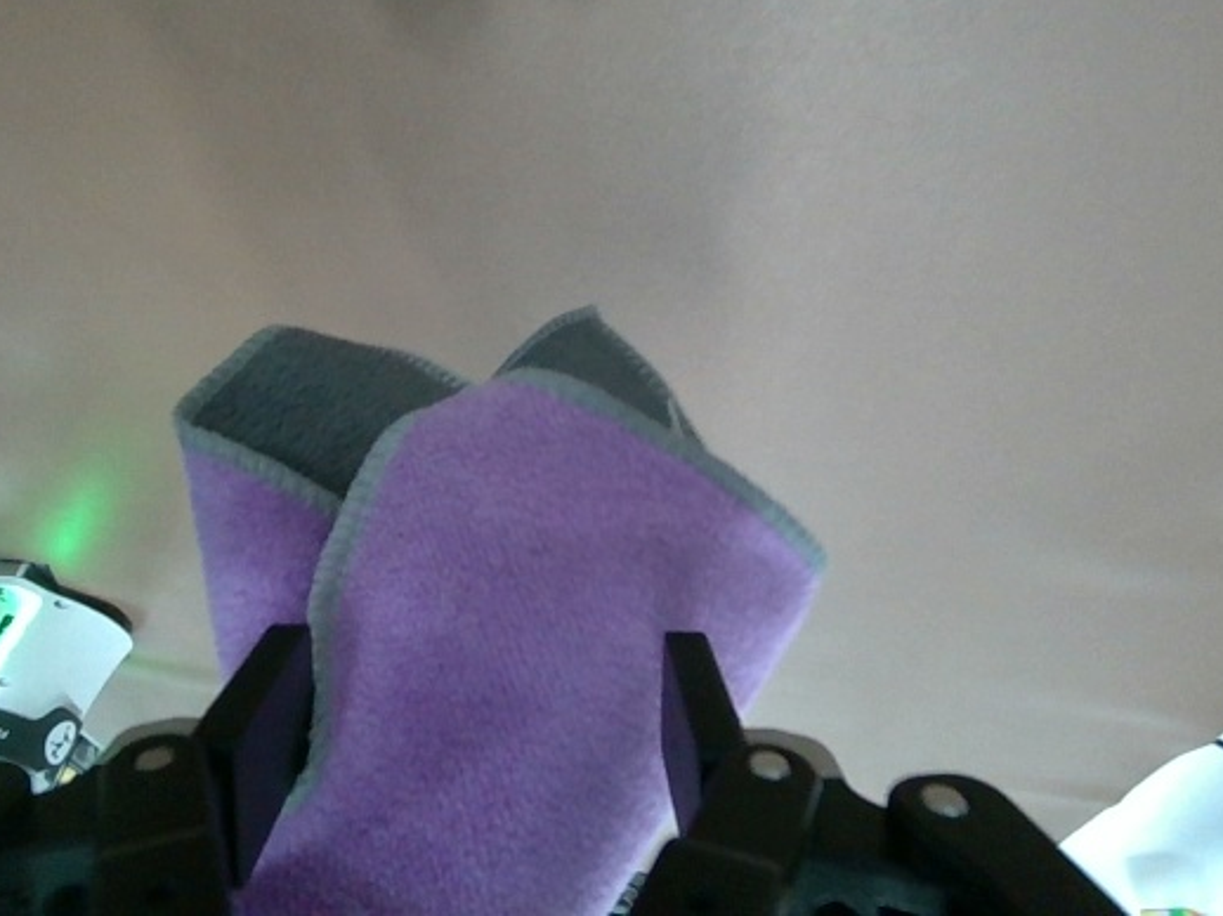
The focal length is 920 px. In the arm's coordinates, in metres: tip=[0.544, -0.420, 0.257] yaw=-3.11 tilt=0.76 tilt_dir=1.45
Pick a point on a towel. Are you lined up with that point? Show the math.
Towel: at (513, 607)
Where the gripper would land, going straight down: (612, 10)
Offset right in the image ≈ 0.005 m (as if seen from straight overhead; perspective puts the point's pixel left of the landing spot)
Offset up in the image ≈ 0.019 m (as if seen from straight overhead; perspective puts the point's pixel below the landing spot)
Image right, in the arm's axes = (cos(yaw), sin(yaw)) = (cos(-3.11), sin(-3.11)) = (-1.000, -0.032)
Image up, in the arm's axes = (-sin(yaw), cos(yaw)) = (0.032, -1.000)
Move = offset right × image right + offset up × image up = 0.005 × (-1.000, -0.032) + 0.019 × (0.032, -1.000) = (-0.004, -0.019) m
Goal = tip + move = (0.544, -0.420) + (-0.004, -0.019) = (0.540, -0.439) m
Distance to move = √((-0.004)² + (-0.019)²) = 0.019 m
Lined up (within 0.02 m)? 0.019 < 0.02, so yes
